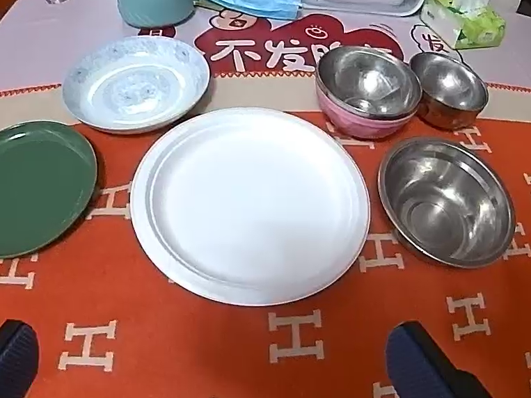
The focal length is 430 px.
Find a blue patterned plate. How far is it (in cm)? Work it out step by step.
Position in the image: (136, 83)
Edges: (62, 99), (210, 69)
Apparent size = √((210 − 62)² + (99 − 69)²) = 151 px
True size ≈ 17.9 cm
Depth = focal length × true size / apparent size = 430 × 17.9 / 151 = 51.0 cm
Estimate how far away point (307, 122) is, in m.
0.44
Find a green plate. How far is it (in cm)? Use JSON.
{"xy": [21, 190], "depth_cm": 42.1}
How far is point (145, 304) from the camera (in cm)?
35.3
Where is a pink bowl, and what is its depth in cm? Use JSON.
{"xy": [367, 92], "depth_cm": 45.5}
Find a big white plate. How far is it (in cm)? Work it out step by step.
Position in the image: (250, 205)
Edges: (129, 207), (369, 207)
Apparent size = 369 − 129 = 240 px
True size ≈ 22.6 cm
Depth = focal length × true size / apparent size = 430 × 22.6 / 240 = 40.5 cm
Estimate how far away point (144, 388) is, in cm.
31.2
